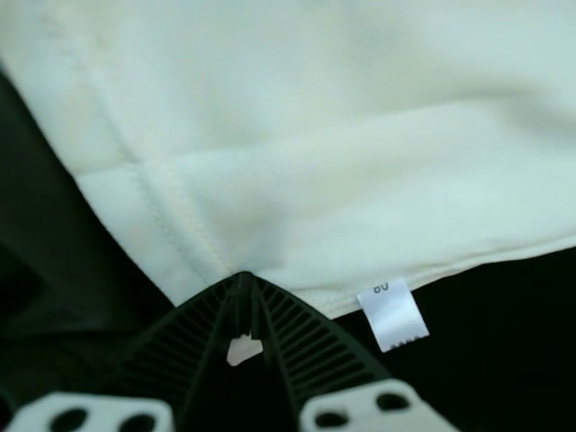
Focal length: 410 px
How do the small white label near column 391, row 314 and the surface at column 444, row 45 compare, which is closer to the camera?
the surface at column 444, row 45

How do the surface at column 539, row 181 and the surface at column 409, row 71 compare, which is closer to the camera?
the surface at column 409, row 71

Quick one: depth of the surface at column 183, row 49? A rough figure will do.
about 5 inches

